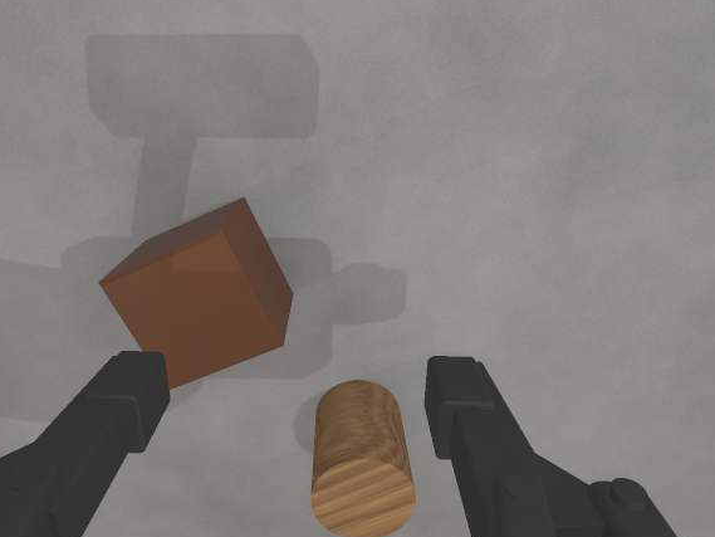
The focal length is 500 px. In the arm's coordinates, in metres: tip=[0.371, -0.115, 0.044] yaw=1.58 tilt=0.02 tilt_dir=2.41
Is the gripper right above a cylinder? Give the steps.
Cylinder: at (361, 463)
Going straight down, the gripper lands at: (311, 263)
Offset right in the image ≈ 0.017 m
Offset up in the image ≈ -0.049 m
Image right, in the arm's axes = (cos(yaw), sin(yaw)) = (cos(1.58), sin(1.58)) = (-0.009, 1.000)
Image up, in the arm's axes = (-sin(yaw), cos(yaw)) = (-1.000, -0.009)
Move = offset right × image right + offset up × image up = 0.017 × (-0.009, 1.000) + (-0.049) × (-1.000, -0.009) = (0.049, 0.017) m
Goal = tip + move = (0.371, -0.115) + (0.049, 0.017) = (0.420, -0.098) m
Distance to move = √(0.049² + 0.017²) = 0.052 m
Lined up (within 0.02 m)? 0.052 ≥ 0.02, so no
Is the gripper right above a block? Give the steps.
Block: at (204, 293)
Going straight down, the gripper lands at: (311, 263)
Offset right in the image ≈ -0.027 m
Offset up in the image ≈ 0.006 m (measured in the arm's xy plane; from this camera angle, the point appears below the landing spot)
Image right, in the arm's axes = (cos(yaw), sin(yaw)) = (cos(1.58), sin(1.58)) = (-0.009, 1.000)
Image up, in the arm's axes = (-sin(yaw), cos(yaw)) = (-1.000, -0.009)
Move = offset right × image right + offset up × image up = -0.027 × (-0.009, 1.000) + 0.006 × (-1.000, -0.009) = (-0.006, -0.027) m
Goal = tip + move = (0.371, -0.115) + (-0.006, -0.027) = (0.365, -0.142) m
Distance to move = √((-0.006)² + (-0.027)²) = 0.028 m
Lined up (within 0.02 m)? 0.028 ≥ 0.02, so no
